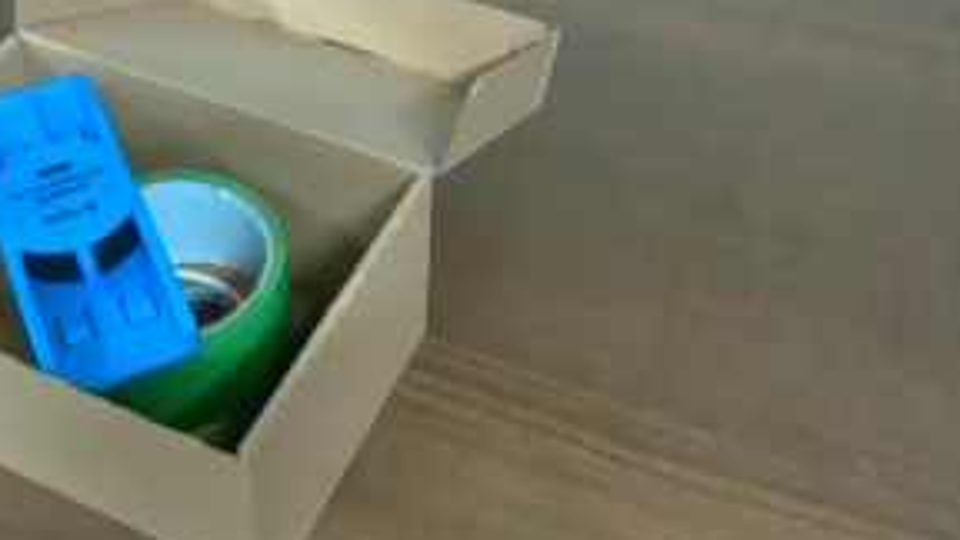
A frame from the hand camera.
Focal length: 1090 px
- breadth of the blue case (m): 0.050
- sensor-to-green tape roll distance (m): 0.431
